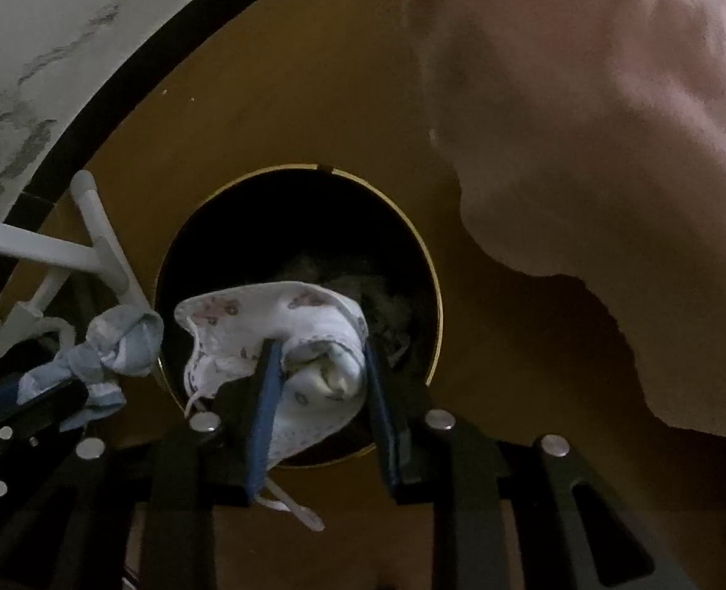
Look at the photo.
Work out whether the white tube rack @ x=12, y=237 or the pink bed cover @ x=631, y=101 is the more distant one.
the white tube rack
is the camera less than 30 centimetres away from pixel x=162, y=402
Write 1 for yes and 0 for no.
0
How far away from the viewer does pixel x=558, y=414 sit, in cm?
42.5 centimetres
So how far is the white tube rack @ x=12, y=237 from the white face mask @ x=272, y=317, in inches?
19.4 inches
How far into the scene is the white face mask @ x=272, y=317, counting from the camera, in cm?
11.9 centimetres
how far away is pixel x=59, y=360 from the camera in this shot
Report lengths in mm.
131 millimetres
